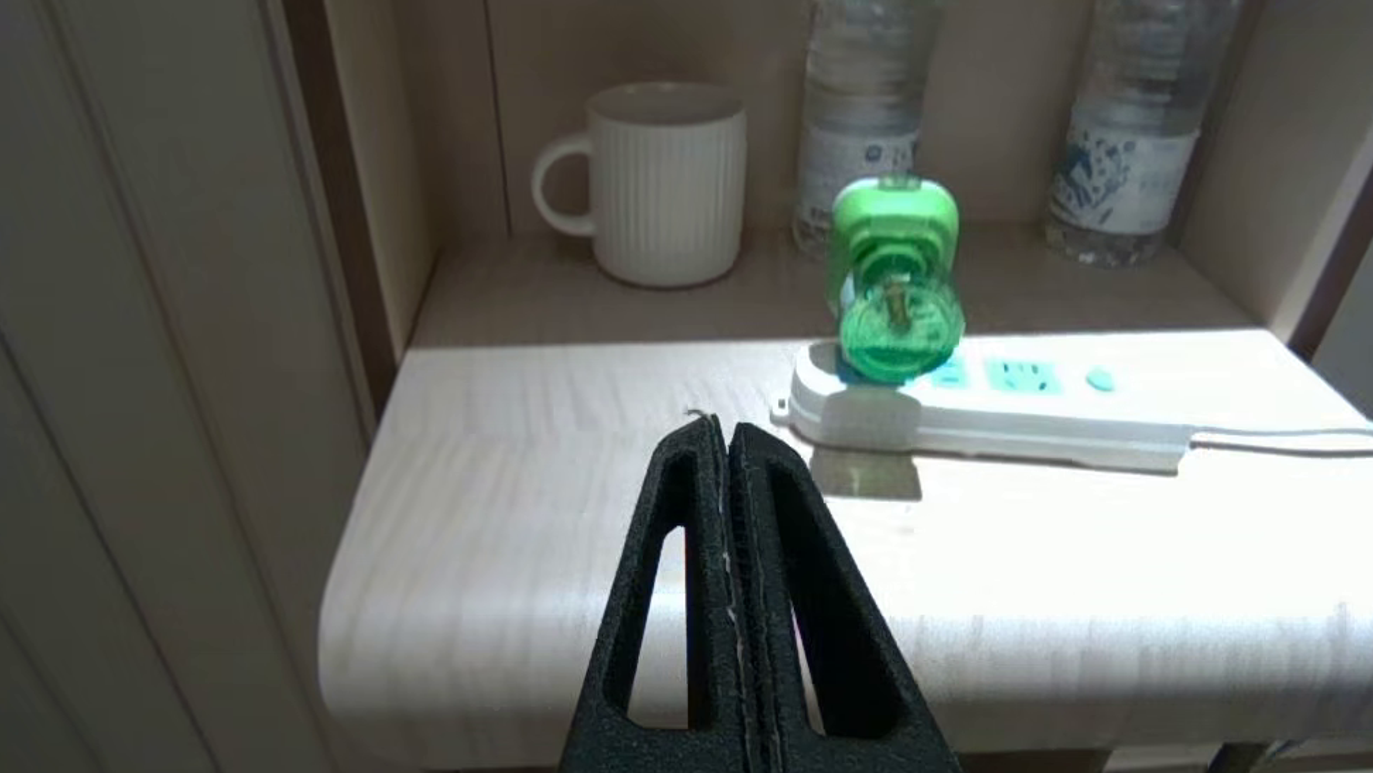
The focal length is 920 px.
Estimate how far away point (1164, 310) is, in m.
0.512
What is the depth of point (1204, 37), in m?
0.470
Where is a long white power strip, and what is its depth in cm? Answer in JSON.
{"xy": [1091, 400], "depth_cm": 38.9}
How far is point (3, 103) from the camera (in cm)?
57.4
